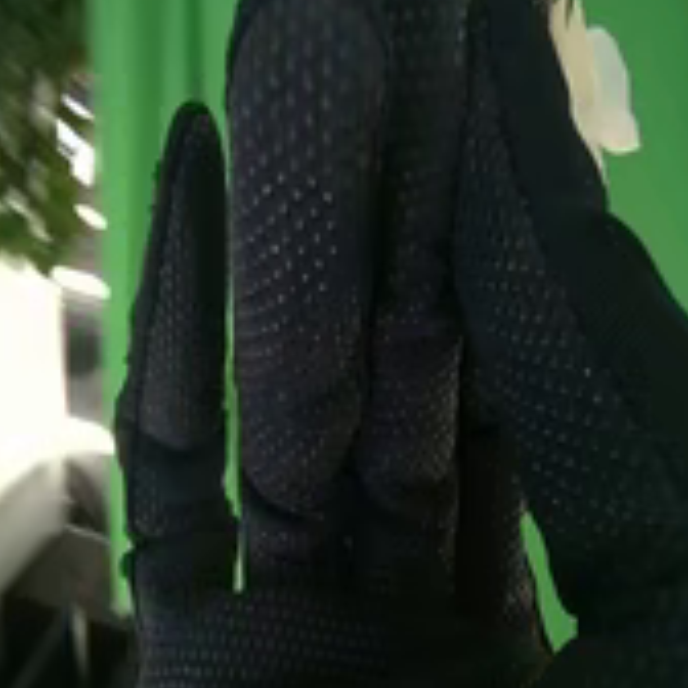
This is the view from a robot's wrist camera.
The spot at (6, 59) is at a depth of 2.31 m.
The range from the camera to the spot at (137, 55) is 1.13 m.
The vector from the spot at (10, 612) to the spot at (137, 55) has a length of 2.71 m.
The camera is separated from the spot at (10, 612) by 2.82 m.
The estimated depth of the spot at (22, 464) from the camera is 3.06 m.
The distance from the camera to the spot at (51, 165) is 2.56 m.
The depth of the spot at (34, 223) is 2.53 m.
